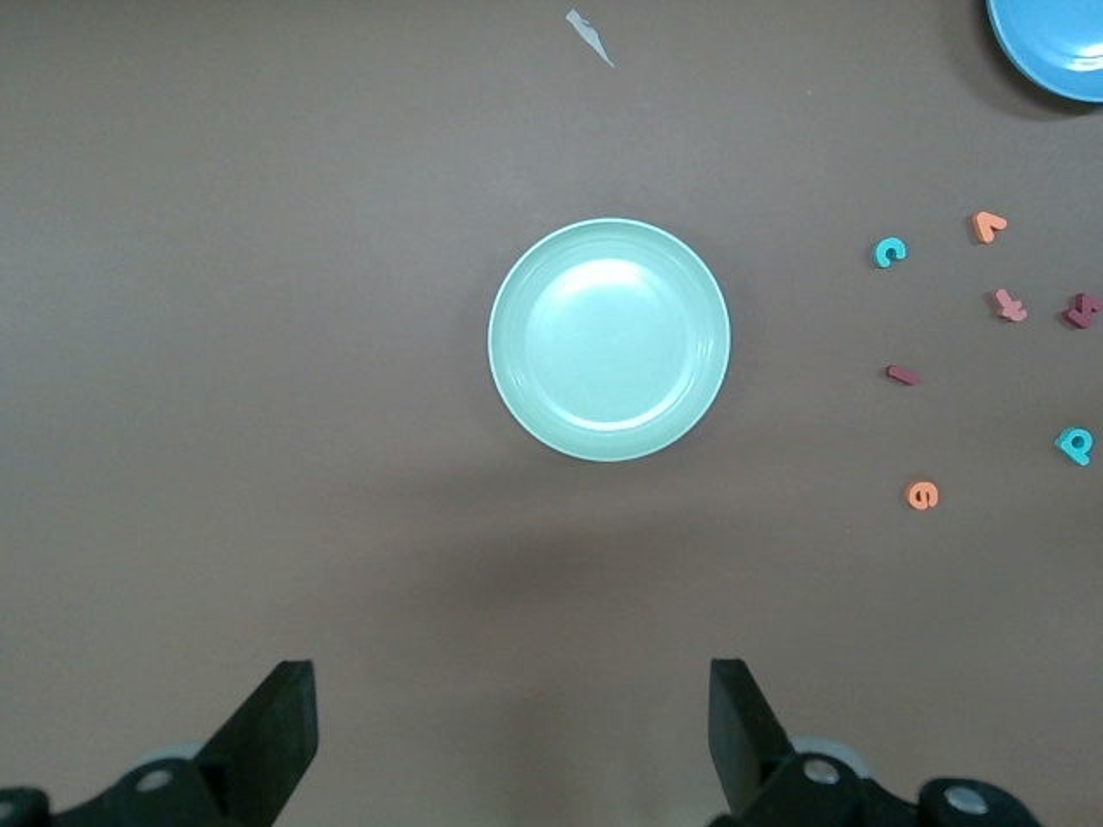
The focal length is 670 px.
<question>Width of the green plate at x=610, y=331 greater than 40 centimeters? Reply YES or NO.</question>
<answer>NO.</answer>
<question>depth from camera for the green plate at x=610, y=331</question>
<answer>0.564 meters, roughly.</answer>
